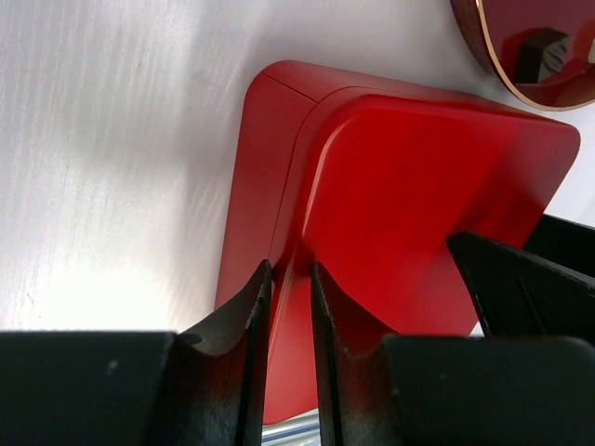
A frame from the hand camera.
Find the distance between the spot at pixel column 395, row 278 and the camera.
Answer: It's roughly 18 centimeters from the lens.
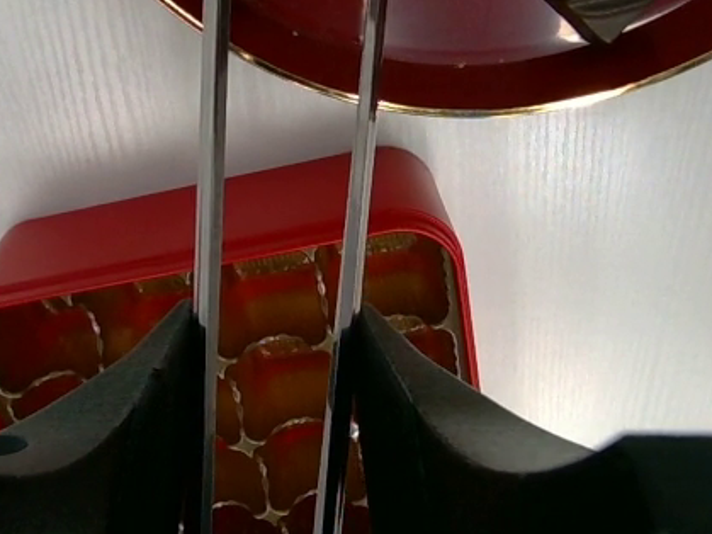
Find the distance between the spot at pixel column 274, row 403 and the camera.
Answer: It's roughly 28 centimeters from the lens.
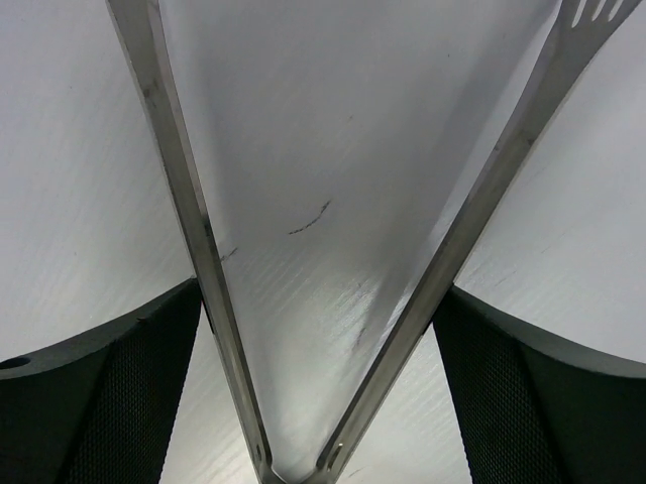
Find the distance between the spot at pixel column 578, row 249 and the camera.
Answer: It's roughly 14 centimeters from the lens.
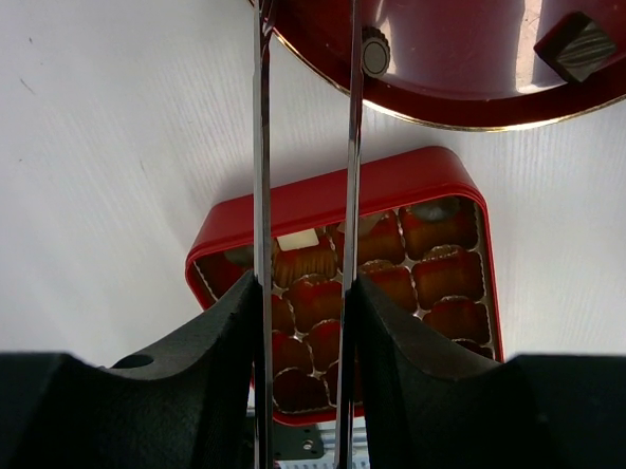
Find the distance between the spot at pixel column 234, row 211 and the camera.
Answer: It's roughly 27 centimeters from the lens.
